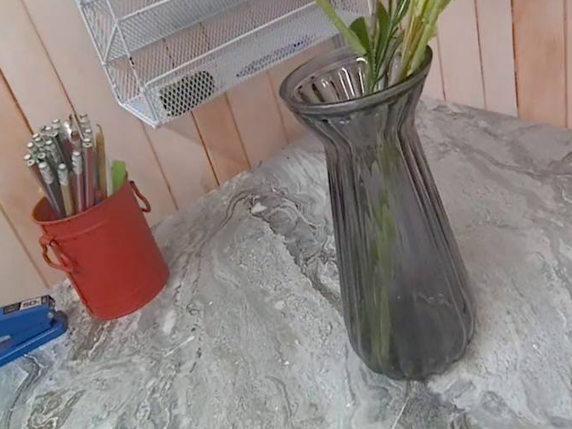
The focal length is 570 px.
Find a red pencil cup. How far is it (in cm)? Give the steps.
Pixel: (101, 247)
Opposite edges: (89, 207), (122, 316)
Apparent span = √((122 − 89)² + (316 − 207)²) = 114 px
Actual span ≈ 11.3 cm
Depth = focal length × actual span / apparent span = 570 × 11.3 / 114 = 56.5 cm
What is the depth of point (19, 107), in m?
0.653
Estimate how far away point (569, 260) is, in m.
0.488
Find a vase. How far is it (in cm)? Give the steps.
Pixel: (406, 296)
Opposite edges: (352, 51), (406, 379)
Apparent span = √((406 − 352)² + (379 − 51)²) = 332 px
Actual span ≈ 22.1 cm
Depth = focal length × actual span / apparent span = 570 × 22.1 / 332 = 37.9 cm
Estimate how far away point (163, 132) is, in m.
0.760
